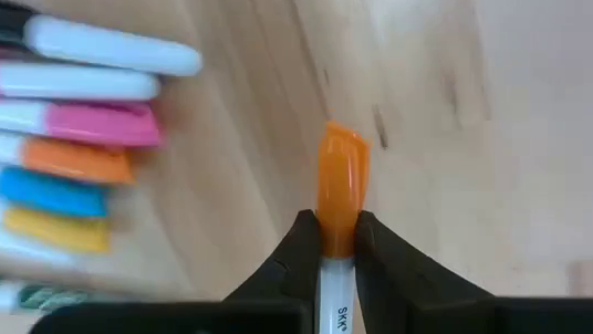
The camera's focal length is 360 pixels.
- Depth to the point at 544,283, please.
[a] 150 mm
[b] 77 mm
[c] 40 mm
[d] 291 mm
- [a] 150 mm
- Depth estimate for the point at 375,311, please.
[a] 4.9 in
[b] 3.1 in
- [b] 3.1 in
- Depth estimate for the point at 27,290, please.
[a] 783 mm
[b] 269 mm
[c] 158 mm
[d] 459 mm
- [c] 158 mm
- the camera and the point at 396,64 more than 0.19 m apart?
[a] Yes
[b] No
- [b] No
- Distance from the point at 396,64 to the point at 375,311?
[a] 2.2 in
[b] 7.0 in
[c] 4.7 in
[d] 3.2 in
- [d] 3.2 in
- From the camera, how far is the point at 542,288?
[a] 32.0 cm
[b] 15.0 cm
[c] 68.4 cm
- [b] 15.0 cm
